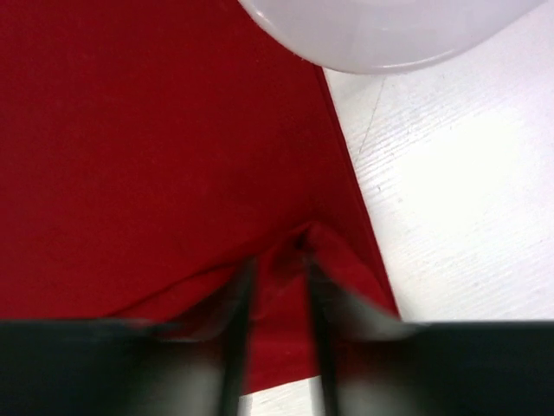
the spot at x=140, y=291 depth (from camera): 0.23 metres
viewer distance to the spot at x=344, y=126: 0.18 metres
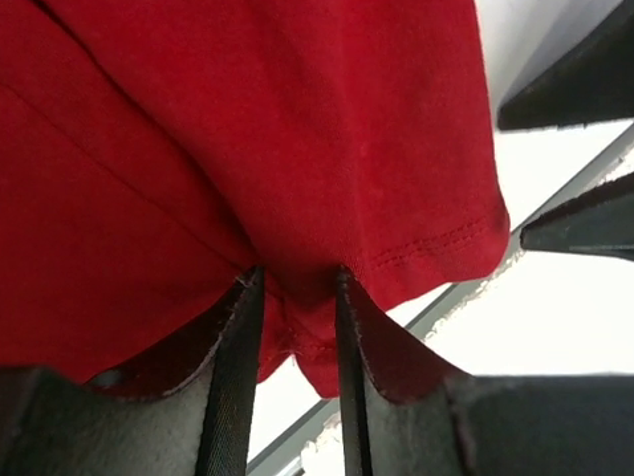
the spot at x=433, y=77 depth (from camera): 0.14 metres
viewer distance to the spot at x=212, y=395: 0.08 metres
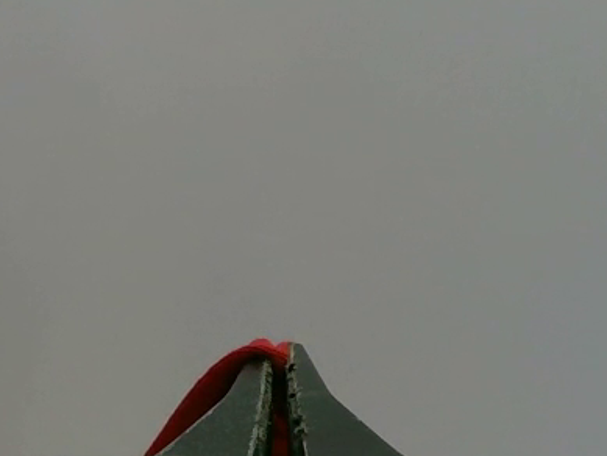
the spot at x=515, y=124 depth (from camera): 0.59 metres
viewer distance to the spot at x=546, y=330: 0.60 metres
